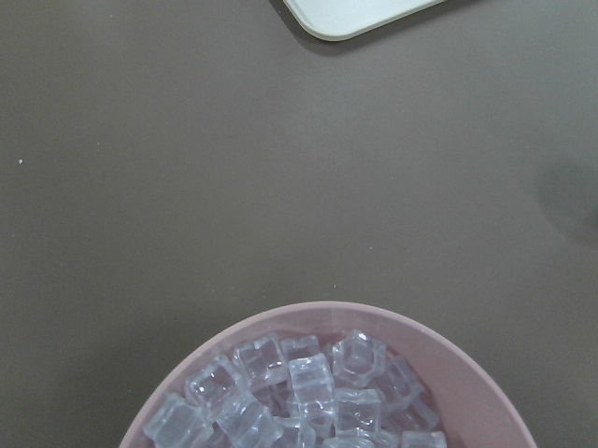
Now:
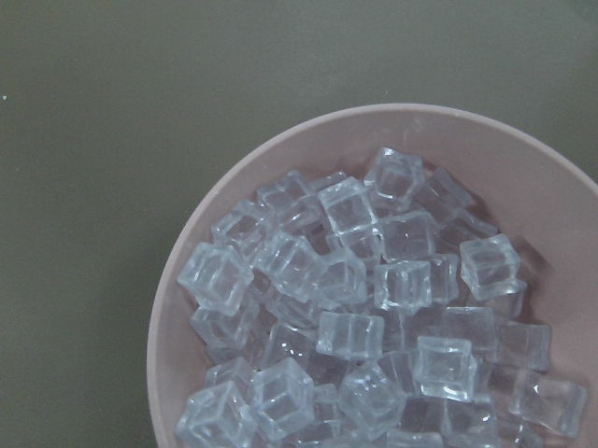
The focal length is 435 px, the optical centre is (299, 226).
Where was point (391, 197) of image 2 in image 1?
[353, 373]
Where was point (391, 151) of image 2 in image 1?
[361, 334]
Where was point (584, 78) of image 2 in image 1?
[540, 278]
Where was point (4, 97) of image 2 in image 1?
[20, 161]
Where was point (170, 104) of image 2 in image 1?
[175, 207]
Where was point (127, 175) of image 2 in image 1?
[117, 266]
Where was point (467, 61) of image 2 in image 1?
[446, 236]
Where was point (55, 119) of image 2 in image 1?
[64, 194]
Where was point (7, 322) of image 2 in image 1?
out of view
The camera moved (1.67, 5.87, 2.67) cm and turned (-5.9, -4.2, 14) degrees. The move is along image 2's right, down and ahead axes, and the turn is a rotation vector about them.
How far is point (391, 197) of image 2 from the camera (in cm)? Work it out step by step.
Match in image 1: (353, 373)
Lens distortion: small
With the camera's turn undone = (353, 373) rotated by (5.9, 4.2, -14) degrees = (412, 306)
Shift in y = 306 - 197 = 109 px
Pixels from centre = 306 - 226 = 80 px
Depth = (focal length * move down - pixels from centre * move ahead) / shift = (435 * 5.87 - 80 * 2.67) / 109 = (2553.45 - 213.6) / 109 = 2339.85 / 109 = 21.5 cm
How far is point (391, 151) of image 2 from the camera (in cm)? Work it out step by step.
Match in image 1: (361, 334)
Lens distortion: small
With the camera's turn undone = (361, 334) rotated by (5.9, 4.2, -14) degrees = (411, 267)
Shift in y = 267 - 151 = 116 px
Pixels from centre = 267 - 226 = 41 px
Depth = (focal length * move down - pixels from centre * move ahead) / shift = (435 * 5.87 - 41 * 2.67) / 116 = (2553.45 - 109.47) / 116 = 2443.98 / 116 = 21.1 cm
